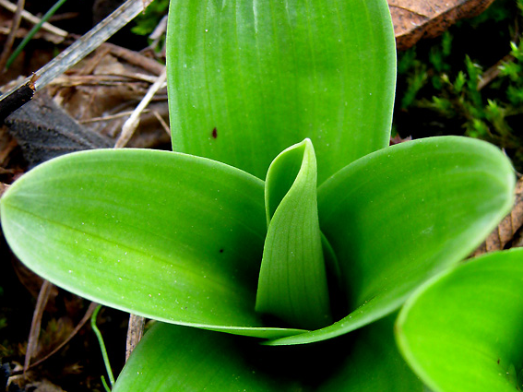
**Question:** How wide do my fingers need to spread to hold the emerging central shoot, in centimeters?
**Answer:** 1.0 centimeters.

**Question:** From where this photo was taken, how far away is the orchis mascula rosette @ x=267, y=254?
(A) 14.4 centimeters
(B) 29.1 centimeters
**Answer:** A

